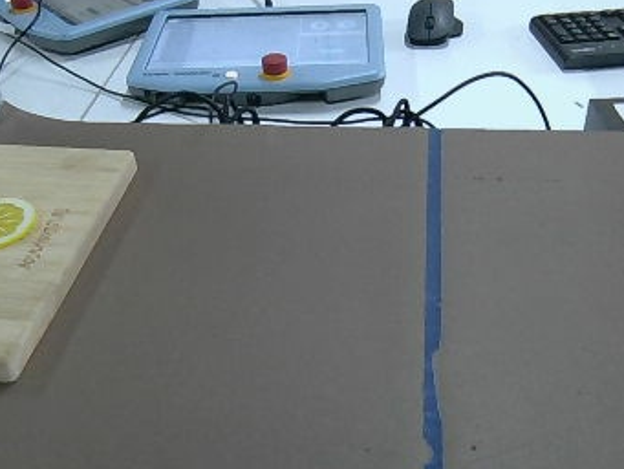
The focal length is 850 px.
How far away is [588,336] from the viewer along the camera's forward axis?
49.8 cm

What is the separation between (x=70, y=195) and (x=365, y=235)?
213 millimetres

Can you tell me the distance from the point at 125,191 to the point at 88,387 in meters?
0.205

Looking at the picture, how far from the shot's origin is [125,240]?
0.595 m

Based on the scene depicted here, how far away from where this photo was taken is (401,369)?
0.481 m

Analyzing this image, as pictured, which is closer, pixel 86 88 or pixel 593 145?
pixel 593 145

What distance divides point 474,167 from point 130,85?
0.481m

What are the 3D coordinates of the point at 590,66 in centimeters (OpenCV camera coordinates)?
(33.4, -20.0, 103.1)

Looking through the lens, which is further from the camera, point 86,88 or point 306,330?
point 86,88

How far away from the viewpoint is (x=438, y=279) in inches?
21.52

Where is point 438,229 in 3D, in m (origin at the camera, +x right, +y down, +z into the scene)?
(0.088, -0.003, 0.593)

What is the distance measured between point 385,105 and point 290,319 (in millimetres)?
501

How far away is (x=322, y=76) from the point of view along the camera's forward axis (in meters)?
0.970

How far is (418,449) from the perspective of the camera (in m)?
0.431

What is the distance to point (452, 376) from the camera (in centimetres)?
47.4

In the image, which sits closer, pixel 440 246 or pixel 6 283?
pixel 6 283

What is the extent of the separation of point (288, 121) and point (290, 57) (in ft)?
0.383

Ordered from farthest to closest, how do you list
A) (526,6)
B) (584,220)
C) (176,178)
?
1. (526,6)
2. (176,178)
3. (584,220)

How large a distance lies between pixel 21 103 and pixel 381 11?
49.8cm

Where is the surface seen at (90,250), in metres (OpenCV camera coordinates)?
(-0.151, 0.011, 0.580)

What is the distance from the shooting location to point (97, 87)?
1.037 metres

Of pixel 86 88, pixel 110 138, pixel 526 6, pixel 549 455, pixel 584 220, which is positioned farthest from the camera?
pixel 526 6

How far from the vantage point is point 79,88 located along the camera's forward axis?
1.034 metres
